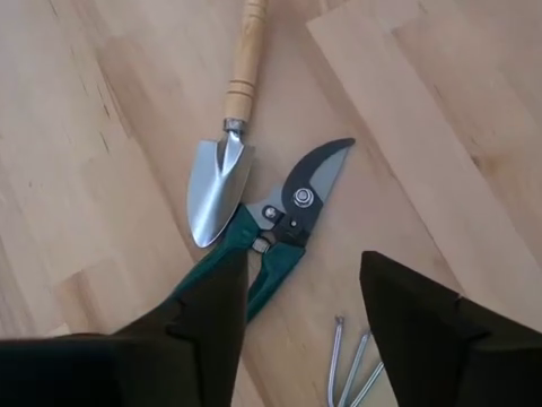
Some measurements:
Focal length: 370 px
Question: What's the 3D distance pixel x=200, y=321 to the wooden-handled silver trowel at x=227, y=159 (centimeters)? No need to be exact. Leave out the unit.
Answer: 18

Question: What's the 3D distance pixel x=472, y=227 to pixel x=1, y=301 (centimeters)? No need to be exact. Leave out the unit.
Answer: 31

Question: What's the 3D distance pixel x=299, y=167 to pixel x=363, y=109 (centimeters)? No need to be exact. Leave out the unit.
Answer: 6

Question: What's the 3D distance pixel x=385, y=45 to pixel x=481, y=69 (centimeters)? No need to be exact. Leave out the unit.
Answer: 6

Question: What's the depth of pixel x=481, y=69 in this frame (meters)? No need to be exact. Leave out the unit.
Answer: 0.24

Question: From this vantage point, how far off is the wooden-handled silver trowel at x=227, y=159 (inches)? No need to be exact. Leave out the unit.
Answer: 9

